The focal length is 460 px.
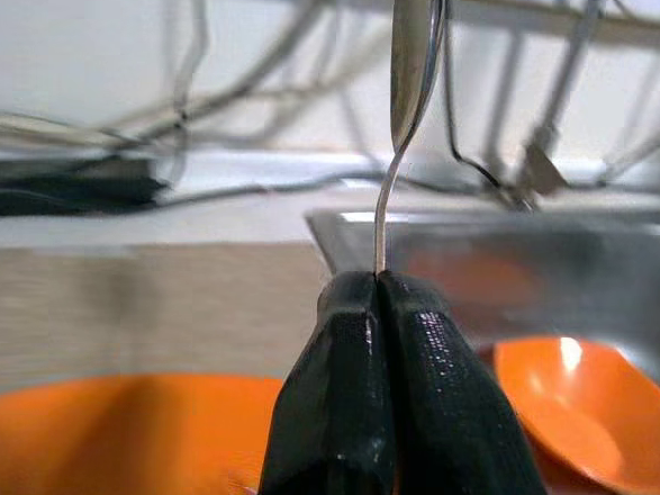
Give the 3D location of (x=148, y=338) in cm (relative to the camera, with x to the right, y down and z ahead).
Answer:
(-10.4, 5.3, 26.4)

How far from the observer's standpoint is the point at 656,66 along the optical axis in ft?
1.840

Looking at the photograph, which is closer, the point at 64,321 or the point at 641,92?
the point at 64,321

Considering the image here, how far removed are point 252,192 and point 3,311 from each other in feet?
0.800

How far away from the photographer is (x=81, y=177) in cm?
38.3

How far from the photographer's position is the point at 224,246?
37.0 centimetres

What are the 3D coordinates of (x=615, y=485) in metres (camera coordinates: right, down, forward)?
(0.252, 0.210, 0.392)

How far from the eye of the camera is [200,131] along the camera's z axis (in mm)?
452

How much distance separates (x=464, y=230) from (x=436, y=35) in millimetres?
387

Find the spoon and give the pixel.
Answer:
(409, 62)

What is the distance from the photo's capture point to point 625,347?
1.886 feet

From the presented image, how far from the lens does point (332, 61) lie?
453mm

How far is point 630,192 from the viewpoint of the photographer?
617 millimetres

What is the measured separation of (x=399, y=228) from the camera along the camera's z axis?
44.1cm

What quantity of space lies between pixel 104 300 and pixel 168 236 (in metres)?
0.096

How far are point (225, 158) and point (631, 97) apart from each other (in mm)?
514

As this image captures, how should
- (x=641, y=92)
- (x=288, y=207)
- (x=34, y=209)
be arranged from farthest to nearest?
1. (x=641, y=92)
2. (x=288, y=207)
3. (x=34, y=209)

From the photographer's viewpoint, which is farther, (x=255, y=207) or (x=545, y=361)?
(x=545, y=361)
